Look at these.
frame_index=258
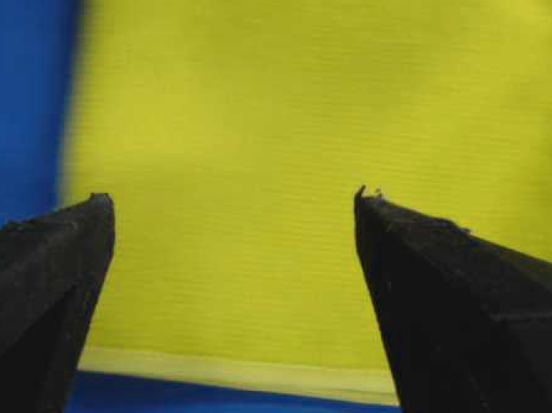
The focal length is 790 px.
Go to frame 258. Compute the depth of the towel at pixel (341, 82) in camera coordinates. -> about 235 millimetres
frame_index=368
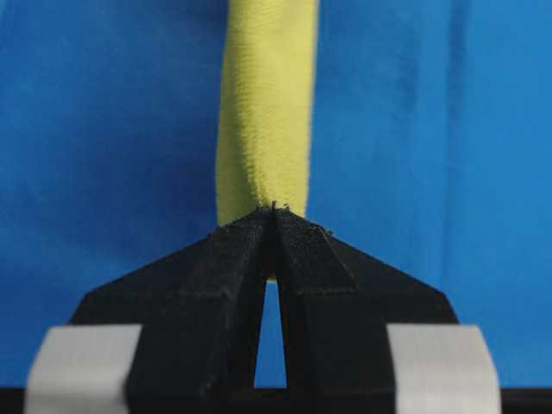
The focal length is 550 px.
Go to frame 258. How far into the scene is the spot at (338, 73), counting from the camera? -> about 234 millimetres
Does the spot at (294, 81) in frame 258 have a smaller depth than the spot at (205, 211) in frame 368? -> yes
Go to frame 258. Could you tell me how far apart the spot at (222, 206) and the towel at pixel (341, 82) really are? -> about 51 millimetres
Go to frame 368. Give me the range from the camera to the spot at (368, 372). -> about 72 millimetres
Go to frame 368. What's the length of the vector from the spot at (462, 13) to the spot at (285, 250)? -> about 294 millimetres
